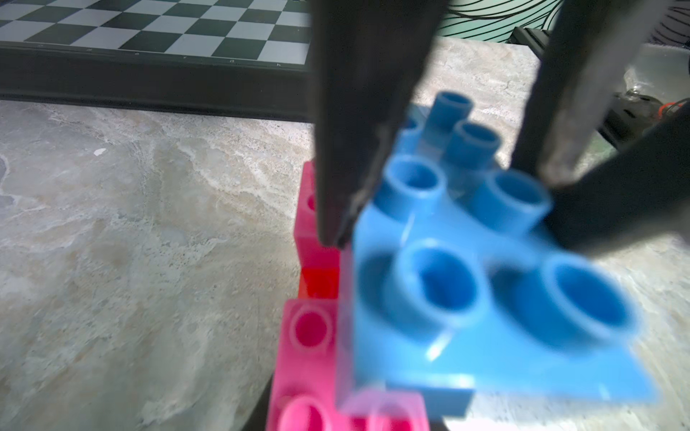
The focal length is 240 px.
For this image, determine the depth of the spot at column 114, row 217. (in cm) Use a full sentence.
From the viewpoint of this photo, the spot at column 114, row 217 is 15 centimeters away.

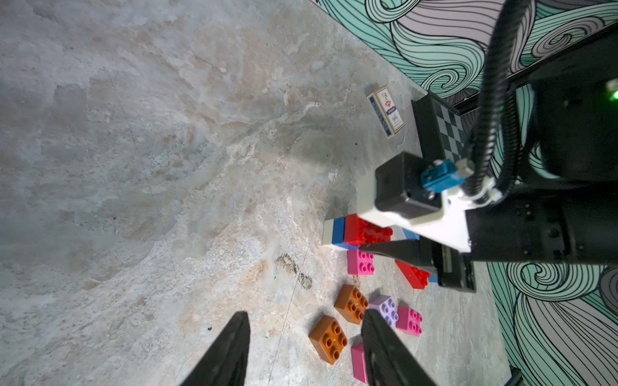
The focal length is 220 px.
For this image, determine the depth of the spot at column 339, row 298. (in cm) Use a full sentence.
From the viewpoint of this photo, the spot at column 339, row 298 is 28 centimeters away.

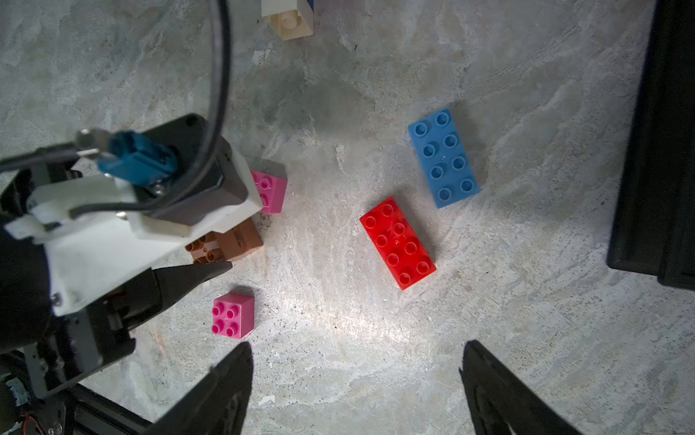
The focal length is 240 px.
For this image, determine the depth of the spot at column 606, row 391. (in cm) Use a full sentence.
From the viewpoint of this photo, the spot at column 606, row 391 is 18 centimeters away.

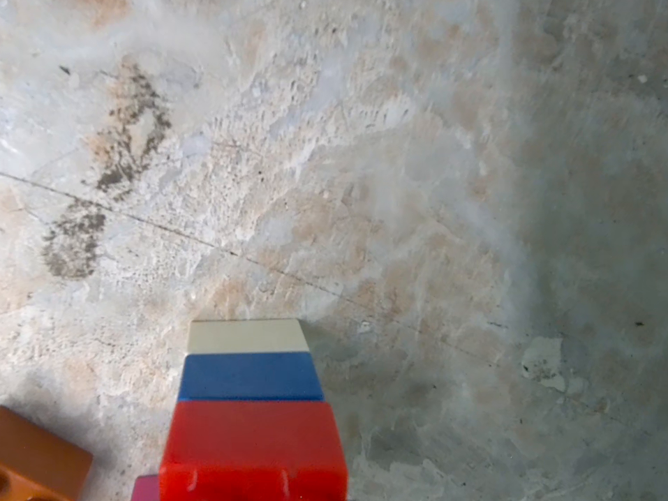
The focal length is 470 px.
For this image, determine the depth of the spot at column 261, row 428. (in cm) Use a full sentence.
From the viewpoint of this photo, the spot at column 261, row 428 is 9 centimeters away.

